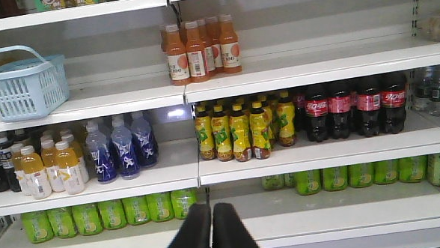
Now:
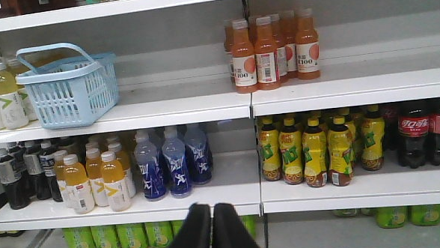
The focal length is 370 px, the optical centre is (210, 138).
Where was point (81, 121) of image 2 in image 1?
[37, 113]
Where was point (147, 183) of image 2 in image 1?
[99, 167]
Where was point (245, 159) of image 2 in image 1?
[186, 145]
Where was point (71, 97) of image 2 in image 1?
[27, 92]
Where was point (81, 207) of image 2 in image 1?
[39, 193]
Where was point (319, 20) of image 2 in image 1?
[238, 25]
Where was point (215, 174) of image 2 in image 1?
[160, 158]
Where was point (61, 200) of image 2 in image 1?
[19, 190]
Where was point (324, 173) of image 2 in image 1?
[248, 149]
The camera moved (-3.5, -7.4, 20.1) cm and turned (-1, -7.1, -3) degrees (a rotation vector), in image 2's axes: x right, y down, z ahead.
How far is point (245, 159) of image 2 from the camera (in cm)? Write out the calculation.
Same point in image 1: (186, 145)
Lens distortion: small
Corrected for the turn = (186, 145) rotated by (1, 7.1, 3) degrees = (232, 138)
Parallax in y = 138 − 159 = -21 px
Pixels from centre = 138 − 138 = 0 px
Depth = (focal length × move down − pixels from centre × move ahead) / parallax = (370 × (-7.4) − 0 × 20.1) / (-21) = (-2738 − 0) / (-21) = -2738 / (-21) = 130.4 cm
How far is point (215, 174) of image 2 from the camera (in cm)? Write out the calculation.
Same point in image 1: (160, 158)
Lens distortion: small
Corrected for the turn = (160, 158) rotated by (1, 7.1, 3) degrees = (205, 150)
Parallax in y = 150 − 174 = -24 px
Pixels from centre = 150 − 138 = 12 px
Depth = (focal length × move down − pixels from centre × move ahead) / parallax = (370 × (-7.4) − 12 × 20.1) / (-24) = (-2738 − 241.2) / (-24) = -2979.2 / (-24) = 124.1 cm
